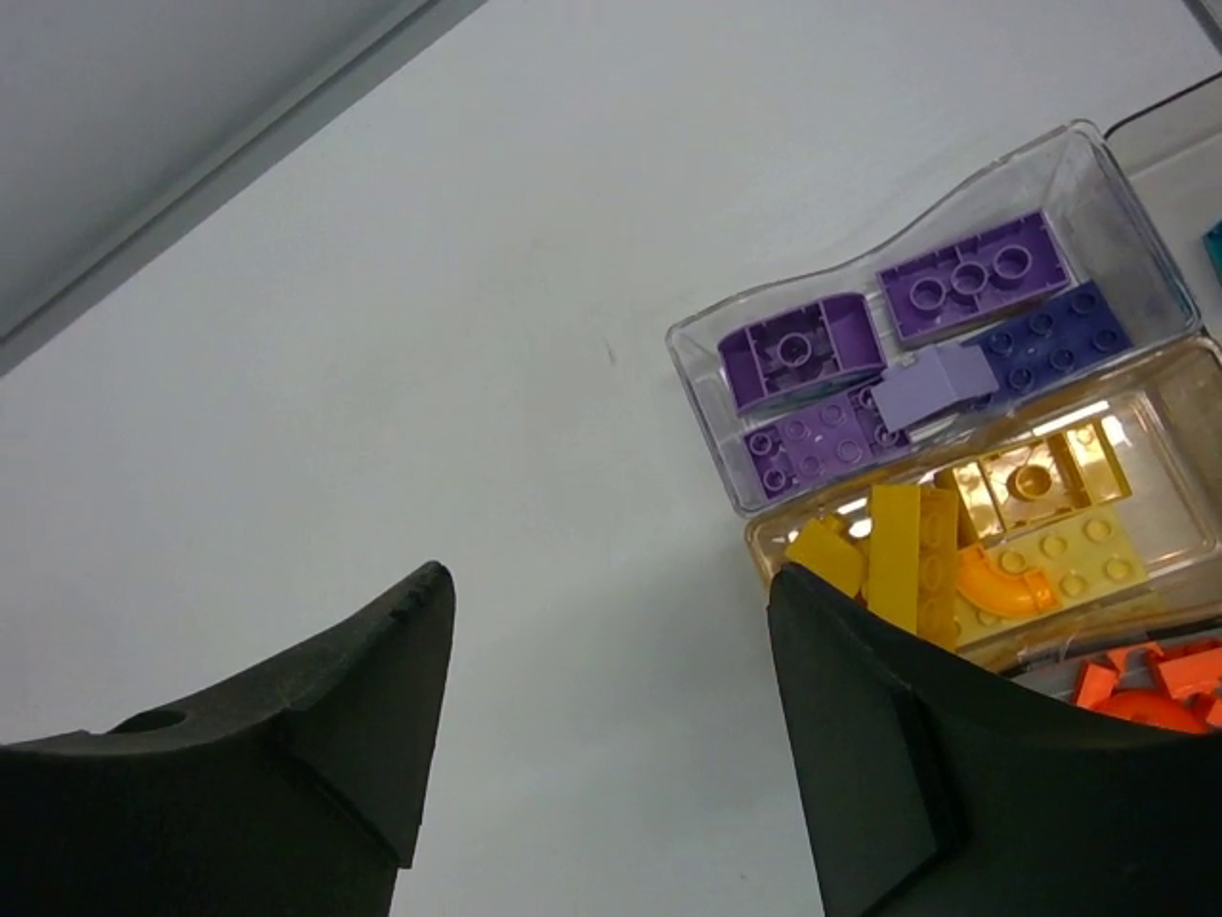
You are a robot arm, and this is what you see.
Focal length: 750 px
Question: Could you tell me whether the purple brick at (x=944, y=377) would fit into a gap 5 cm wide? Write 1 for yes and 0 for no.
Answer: 1

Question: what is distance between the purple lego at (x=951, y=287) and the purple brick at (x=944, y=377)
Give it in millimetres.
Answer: 50

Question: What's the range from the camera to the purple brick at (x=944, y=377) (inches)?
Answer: 10.5

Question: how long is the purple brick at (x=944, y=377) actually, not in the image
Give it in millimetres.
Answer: 44

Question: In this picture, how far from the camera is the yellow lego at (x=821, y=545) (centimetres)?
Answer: 29.1

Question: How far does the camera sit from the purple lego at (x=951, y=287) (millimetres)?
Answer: 295

